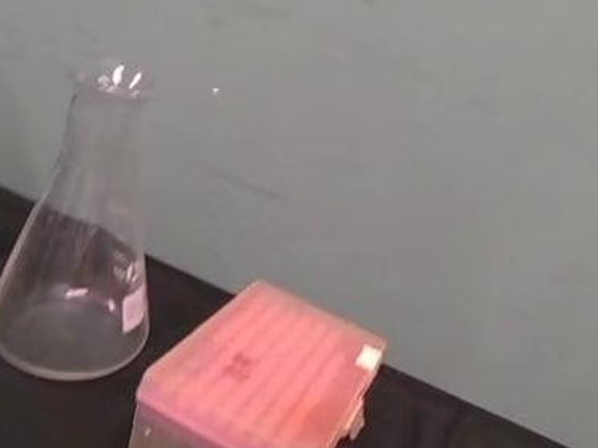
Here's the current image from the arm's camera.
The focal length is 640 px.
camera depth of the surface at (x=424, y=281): 0.685 m
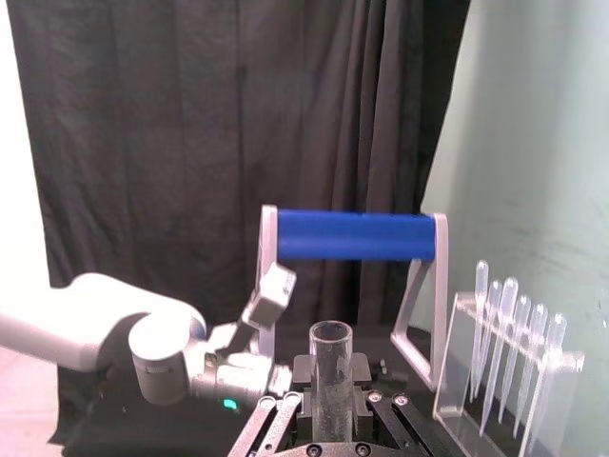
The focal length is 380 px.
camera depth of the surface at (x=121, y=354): 0.438 m
